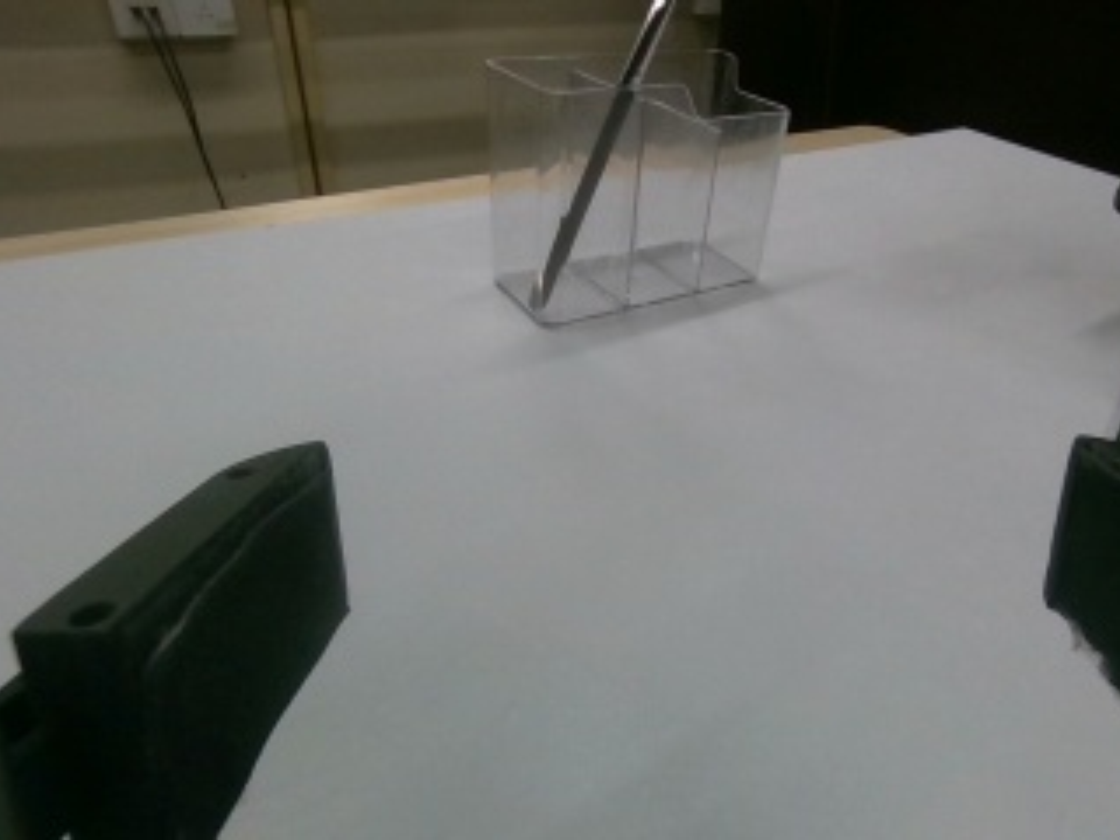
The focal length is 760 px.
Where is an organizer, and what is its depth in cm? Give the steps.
Position in the image: (666, 243)
Opposite edges: (494, 192), (774, 182)
Apparent span = √((774 - 494)² + (192 - 182)²) = 280 px
Physical span ≈ 13.1 cm
Distance from the camera = focal length × physical span / apparent span = 760 × 13.1 / 280 = 35.6 cm
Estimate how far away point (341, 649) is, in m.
0.195
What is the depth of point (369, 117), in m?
1.441
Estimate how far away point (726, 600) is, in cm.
21.8
